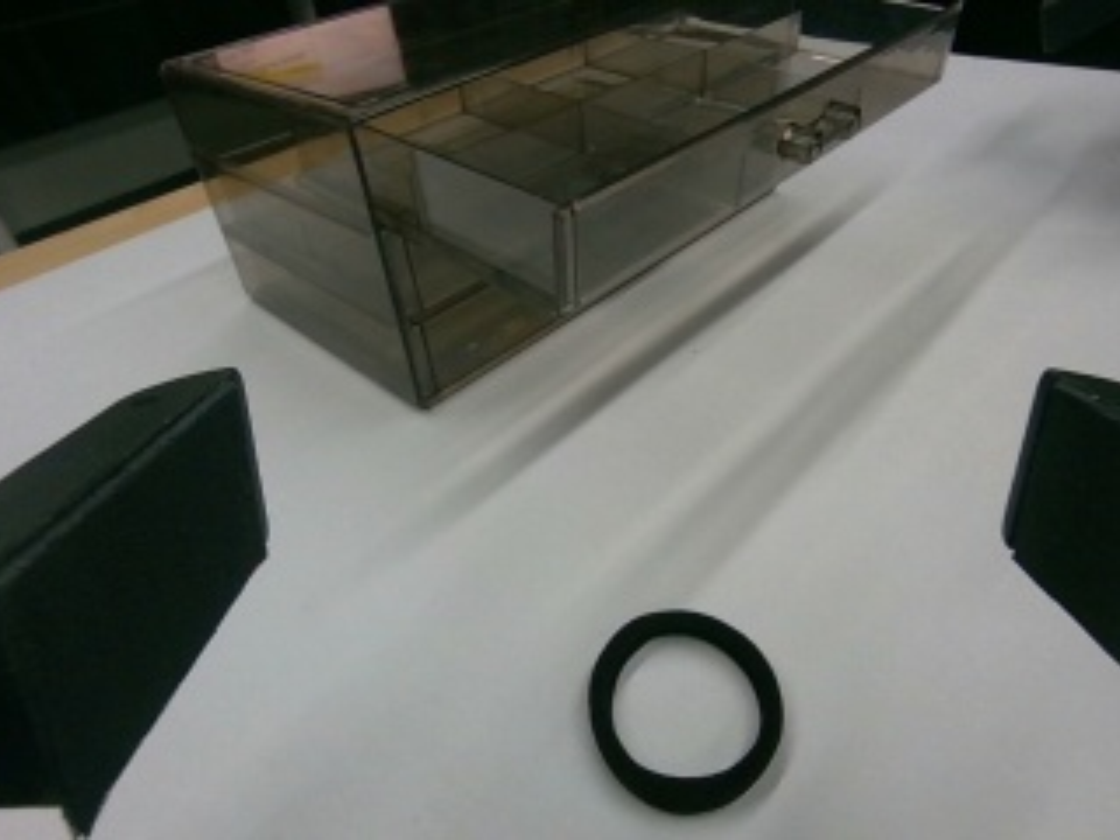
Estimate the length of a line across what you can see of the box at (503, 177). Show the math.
Real size ~ 29.7 cm
Edge pixels: (232, 251), (942, 58)
Apparent size = sqrt((942 - 232)**2 + (251 - 58)**2) = 736 px
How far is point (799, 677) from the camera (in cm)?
18.5
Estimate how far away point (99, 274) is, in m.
0.38
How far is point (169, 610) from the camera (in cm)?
7.3
